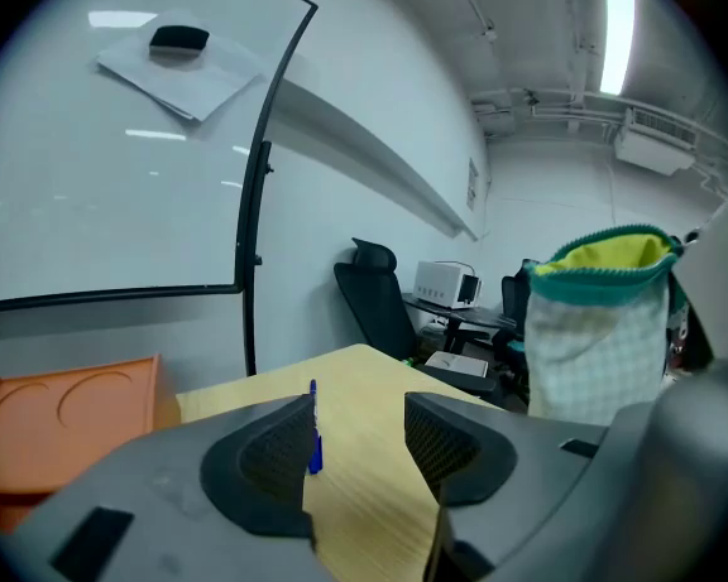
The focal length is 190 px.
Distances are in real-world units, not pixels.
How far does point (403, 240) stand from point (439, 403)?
1298 millimetres

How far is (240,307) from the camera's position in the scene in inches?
24.11

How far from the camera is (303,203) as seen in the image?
28.33 inches

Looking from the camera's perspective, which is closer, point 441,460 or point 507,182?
point 441,460

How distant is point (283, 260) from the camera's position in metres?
0.713

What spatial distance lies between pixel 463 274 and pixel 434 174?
0.702 m

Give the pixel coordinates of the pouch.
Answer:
(606, 318)

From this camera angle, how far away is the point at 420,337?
168.7 centimetres

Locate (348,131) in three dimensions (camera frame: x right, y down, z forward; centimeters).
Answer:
(-6.0, -68.5, 69.2)

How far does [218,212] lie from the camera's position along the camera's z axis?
293 mm

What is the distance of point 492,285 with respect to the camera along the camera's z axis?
2.310m

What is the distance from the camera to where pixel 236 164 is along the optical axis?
0.958 feet

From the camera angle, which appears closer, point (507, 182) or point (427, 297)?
point (427, 297)

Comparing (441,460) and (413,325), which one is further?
(413,325)

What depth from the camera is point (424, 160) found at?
1024 millimetres

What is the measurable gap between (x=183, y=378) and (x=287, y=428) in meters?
0.766

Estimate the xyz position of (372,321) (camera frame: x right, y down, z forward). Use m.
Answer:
(0.035, 0.128, 0.797)

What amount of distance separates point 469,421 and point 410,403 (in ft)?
0.117

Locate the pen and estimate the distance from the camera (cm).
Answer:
[316, 458], 13.8 cm
